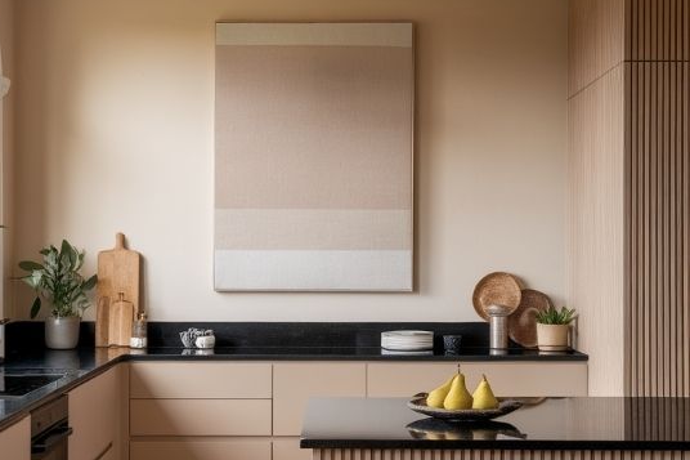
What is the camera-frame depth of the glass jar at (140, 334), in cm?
484.0
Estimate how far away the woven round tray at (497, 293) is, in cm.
495.3
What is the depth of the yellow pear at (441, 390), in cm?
262.9
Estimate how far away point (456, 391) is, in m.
2.570
